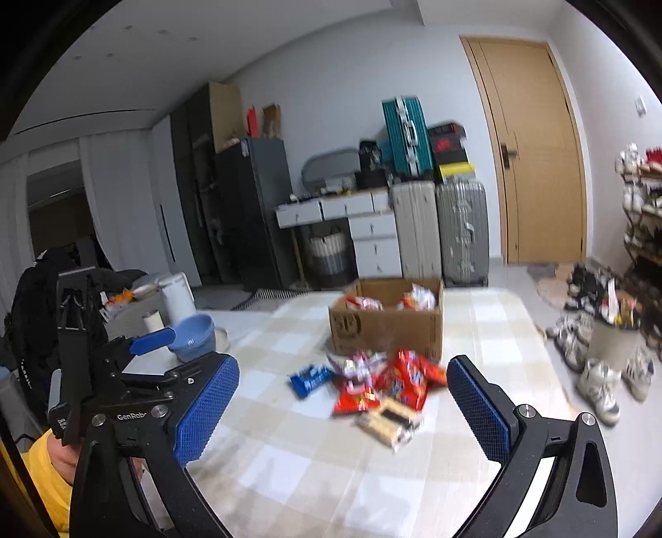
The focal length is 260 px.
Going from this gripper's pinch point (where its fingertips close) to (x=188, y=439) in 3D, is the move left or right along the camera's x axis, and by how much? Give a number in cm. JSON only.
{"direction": "left", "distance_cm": 4.8}

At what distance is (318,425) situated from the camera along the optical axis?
36.2cm

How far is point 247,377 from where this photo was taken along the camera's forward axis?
505 mm

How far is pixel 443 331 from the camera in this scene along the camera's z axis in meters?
0.552

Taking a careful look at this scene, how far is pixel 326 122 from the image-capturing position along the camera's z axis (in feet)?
8.012

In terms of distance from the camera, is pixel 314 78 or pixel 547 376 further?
pixel 314 78

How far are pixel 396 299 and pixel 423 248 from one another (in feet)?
5.232

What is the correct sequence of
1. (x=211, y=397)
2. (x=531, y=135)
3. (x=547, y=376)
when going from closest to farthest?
1. (x=211, y=397)
2. (x=547, y=376)
3. (x=531, y=135)

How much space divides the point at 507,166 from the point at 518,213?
20.94 inches

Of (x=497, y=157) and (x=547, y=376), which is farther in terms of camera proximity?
(x=497, y=157)

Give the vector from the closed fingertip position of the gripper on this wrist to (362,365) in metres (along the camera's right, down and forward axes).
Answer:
(0.033, 0.102, 0.297)

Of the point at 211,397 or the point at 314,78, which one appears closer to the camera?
the point at 211,397

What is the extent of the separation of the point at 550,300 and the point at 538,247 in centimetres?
107.8

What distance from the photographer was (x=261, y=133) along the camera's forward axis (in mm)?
2593

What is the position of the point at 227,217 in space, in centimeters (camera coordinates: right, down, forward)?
(-130.1, -77.5, 259.8)

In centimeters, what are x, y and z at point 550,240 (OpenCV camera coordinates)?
(237.9, -52.2, 214.6)

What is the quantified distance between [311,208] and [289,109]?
147.2 centimetres

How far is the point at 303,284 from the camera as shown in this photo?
8.975 ft

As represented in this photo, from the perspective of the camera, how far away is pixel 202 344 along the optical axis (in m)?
0.666

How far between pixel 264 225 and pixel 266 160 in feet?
2.396

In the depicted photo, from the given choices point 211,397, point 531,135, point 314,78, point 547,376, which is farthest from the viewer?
point 314,78

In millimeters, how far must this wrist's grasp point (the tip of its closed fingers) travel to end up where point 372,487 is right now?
247

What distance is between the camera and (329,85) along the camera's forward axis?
7.368 ft

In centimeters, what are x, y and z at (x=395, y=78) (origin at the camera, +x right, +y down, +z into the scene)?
(57.9, -226.2, 202.9)

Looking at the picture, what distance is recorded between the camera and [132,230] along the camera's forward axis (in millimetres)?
2750

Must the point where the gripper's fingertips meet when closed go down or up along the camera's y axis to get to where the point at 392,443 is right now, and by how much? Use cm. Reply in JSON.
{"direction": "down", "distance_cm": 18.7}

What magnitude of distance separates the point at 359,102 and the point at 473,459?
3.010 metres
